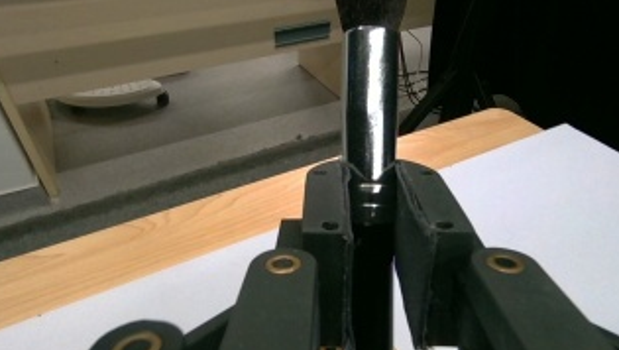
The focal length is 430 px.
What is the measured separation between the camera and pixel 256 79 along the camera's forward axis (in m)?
2.026

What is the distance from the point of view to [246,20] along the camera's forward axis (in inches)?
53.33

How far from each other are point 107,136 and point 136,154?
0.631ft

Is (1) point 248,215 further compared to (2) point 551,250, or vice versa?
(1) point 248,215

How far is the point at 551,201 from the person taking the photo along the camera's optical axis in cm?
41.6

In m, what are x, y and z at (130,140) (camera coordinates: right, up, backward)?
(-0.672, 0.130, -1.631)

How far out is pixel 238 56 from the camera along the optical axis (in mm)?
1415

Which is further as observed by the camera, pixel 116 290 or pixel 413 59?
pixel 413 59

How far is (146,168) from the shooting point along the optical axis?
1489 millimetres

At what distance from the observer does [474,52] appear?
1386 mm

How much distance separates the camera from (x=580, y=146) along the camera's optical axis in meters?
0.492

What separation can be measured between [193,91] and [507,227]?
175.0cm

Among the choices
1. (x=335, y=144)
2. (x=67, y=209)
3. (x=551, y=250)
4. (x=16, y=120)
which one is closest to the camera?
(x=551, y=250)

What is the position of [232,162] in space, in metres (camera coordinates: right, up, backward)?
(-0.267, 0.045, -1.509)

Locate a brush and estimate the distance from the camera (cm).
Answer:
[372,101], 8.5 cm

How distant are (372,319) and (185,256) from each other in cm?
33.0

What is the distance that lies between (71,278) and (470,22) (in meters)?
1.307

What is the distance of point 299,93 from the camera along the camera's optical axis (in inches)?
75.38
